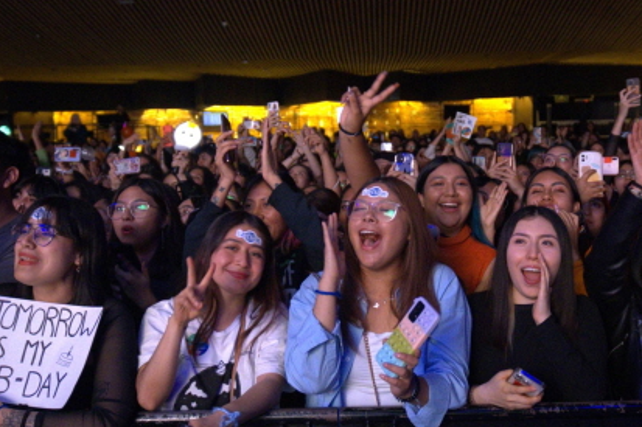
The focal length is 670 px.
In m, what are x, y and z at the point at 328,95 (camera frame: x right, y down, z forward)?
(0.28, -3.75, 21.06)

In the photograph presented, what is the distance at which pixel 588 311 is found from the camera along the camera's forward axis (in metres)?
2.09

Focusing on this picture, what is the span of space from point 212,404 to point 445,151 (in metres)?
4.73

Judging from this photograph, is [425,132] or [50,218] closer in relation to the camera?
[50,218]

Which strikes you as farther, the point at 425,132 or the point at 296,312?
the point at 425,132

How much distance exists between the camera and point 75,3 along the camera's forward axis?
15.9 meters

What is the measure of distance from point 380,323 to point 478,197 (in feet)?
6.09

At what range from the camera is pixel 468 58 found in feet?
65.5

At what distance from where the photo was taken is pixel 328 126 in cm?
2293

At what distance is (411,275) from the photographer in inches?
79.5

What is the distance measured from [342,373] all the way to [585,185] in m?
2.23

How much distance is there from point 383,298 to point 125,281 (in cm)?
111

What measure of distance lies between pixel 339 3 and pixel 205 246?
47.7ft

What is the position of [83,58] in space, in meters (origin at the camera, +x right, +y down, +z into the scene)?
(-6.86, -4.52, 19.75)

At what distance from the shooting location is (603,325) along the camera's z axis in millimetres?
2177

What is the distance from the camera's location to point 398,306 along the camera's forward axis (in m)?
1.99

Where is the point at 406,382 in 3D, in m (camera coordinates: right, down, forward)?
(0.20, 0.40, 1.58)

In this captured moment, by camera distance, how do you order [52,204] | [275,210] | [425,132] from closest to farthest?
[52,204]
[275,210]
[425,132]

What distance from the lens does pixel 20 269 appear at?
203 centimetres

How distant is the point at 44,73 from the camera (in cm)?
2164

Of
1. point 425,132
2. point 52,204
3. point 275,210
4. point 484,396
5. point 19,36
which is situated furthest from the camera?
point 425,132

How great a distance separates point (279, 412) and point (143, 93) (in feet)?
77.9
